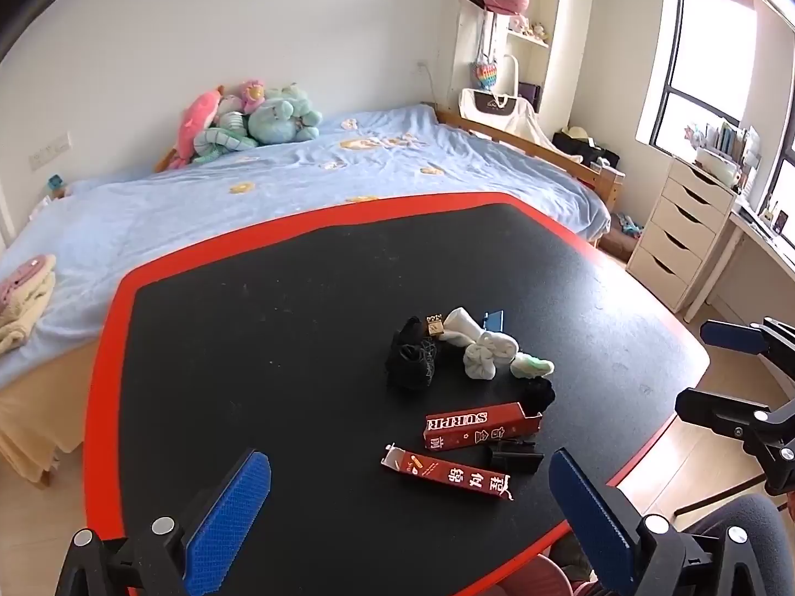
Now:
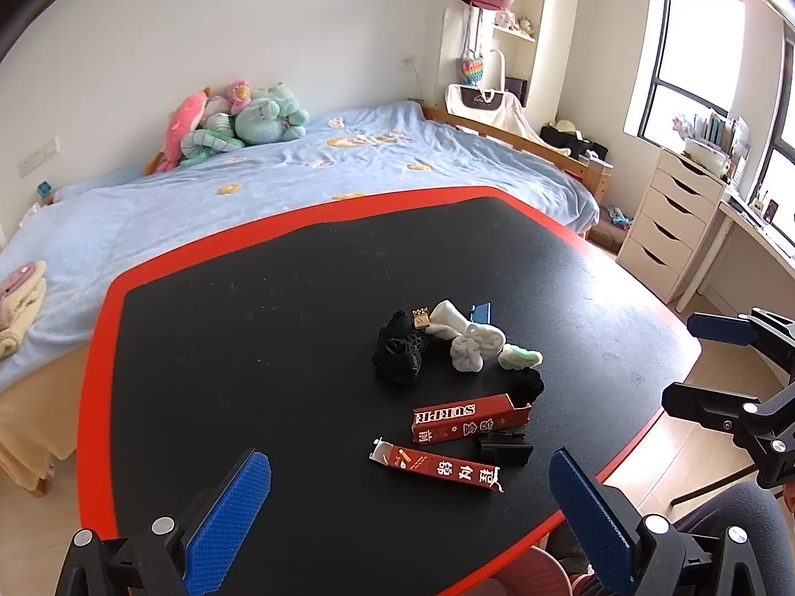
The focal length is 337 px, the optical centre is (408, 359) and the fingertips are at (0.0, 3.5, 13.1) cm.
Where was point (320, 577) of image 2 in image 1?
[327, 581]
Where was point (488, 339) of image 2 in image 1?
[501, 347]
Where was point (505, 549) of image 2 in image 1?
[512, 557]
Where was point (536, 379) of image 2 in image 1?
[547, 389]
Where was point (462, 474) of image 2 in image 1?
[473, 482]
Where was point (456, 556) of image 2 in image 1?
[464, 563]
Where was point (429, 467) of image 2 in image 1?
[440, 474]
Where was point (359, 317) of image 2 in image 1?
[372, 322]
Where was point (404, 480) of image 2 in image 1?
[414, 486]
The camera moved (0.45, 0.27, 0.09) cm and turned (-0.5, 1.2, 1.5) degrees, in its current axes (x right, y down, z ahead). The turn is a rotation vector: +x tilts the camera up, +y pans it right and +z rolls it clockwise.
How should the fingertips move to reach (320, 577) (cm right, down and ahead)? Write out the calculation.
In image 1: (327, 581)
Lens distortion: too large to triangulate
Estimated depth ≈ 17.1 cm
Right of the camera ≈ -5.4 cm
Down from the camera ≈ 13.4 cm
From the fingertips = (right, down, depth) - fingertips = (-5.4, 13.4, 17.1) - (0.0, 3.5, 13.1) = (-5.4, 9.9, 4.0) cm
Between the fingers? no
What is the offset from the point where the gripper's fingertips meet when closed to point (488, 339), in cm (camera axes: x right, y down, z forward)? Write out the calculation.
In image 1: (501, 347)
Lens distortion: small
Corrected for the turn = (501, 347) rotated by (0.5, -1.2, -1.5) degrees = (493, 342)
Shift in x = 493 - 488 = 5 px, too small to triangulate
Estimated depth ≈ 25.9 cm
Right of the camera = (x - centre x) × depth / focal length = (488 - 408) × 25.9 / 337 = 6.1 cm
Down from the camera = (y - centre y) × depth / focal length = (339 - 359) × 25.9 / 337 = -1.5 cm
From the fingertips = (right, down, depth) - fingertips = (6.1, -1.5, 25.9) - (0.0, 3.5, 13.1) = (6.1, -5.0, 12.8) cm
Between the fingers? no
